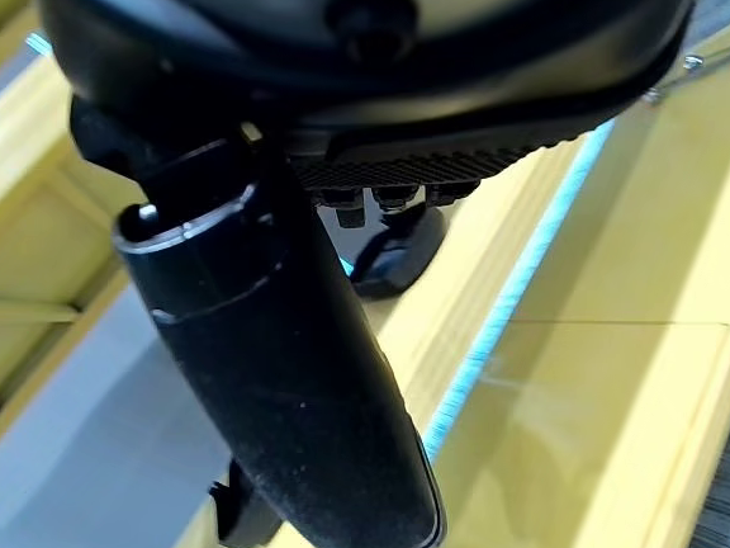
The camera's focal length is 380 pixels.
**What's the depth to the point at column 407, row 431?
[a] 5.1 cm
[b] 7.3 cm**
[b]

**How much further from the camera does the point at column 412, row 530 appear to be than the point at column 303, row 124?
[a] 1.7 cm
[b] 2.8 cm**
[b]

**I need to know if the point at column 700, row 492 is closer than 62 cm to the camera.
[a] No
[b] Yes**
[b]

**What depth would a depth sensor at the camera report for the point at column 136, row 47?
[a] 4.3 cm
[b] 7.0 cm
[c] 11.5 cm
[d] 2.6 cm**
[a]

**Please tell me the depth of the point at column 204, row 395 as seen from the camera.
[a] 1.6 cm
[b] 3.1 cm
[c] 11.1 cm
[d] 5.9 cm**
[d]

